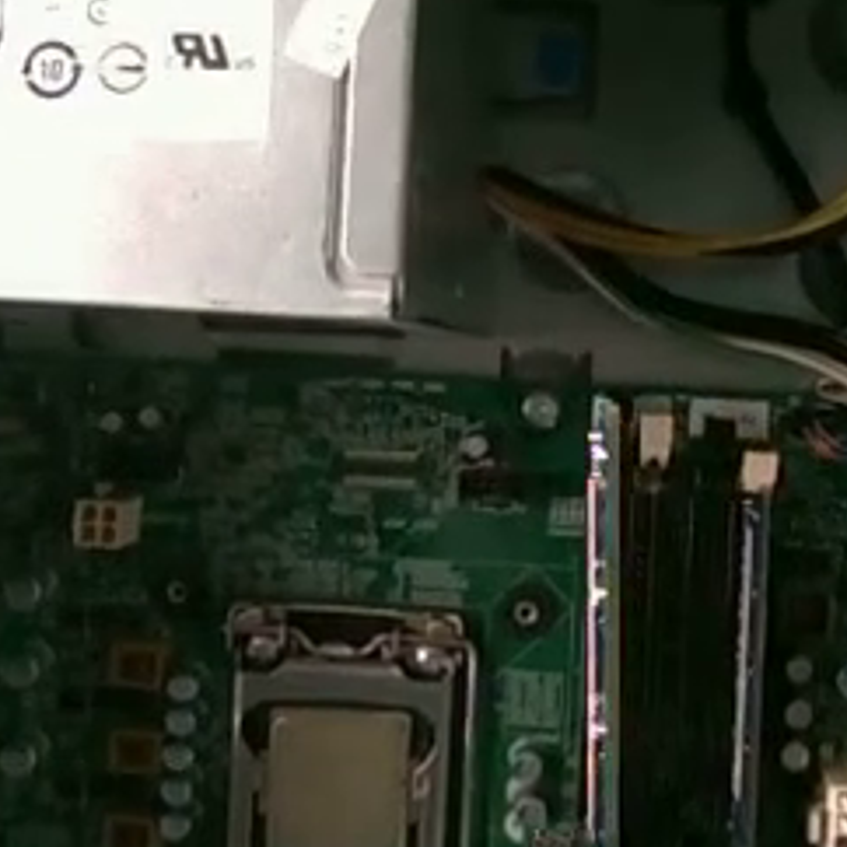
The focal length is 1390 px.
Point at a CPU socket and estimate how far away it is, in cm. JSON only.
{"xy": [355, 694], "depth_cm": 29.1}
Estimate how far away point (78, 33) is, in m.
0.157
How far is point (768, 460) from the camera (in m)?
0.273
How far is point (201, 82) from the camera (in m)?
0.156
